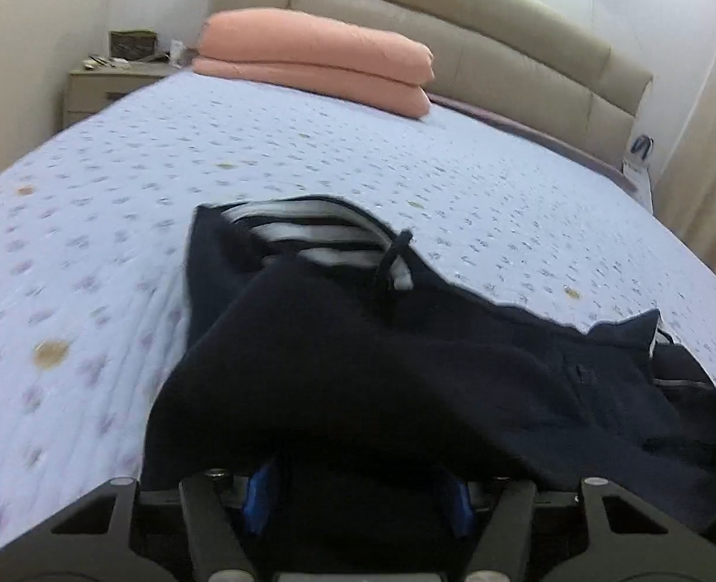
In terms of distance to the camera, which is greater: the point at <61, 88> or the point at <14, 499>?
Answer:
The point at <61, 88>.
Compare the depth of the point at <78, 157> and the point at <165, 8>. Which is farther?
Answer:
The point at <165, 8>.
depth from camera for the point at <338, 103>
Report lengths in inches.
Answer:
38.1 inches.
Kindly provide the distance between the point at <78, 157> and the point at <165, 8>. Report lengths in inches.
Answer:
58.8 inches.
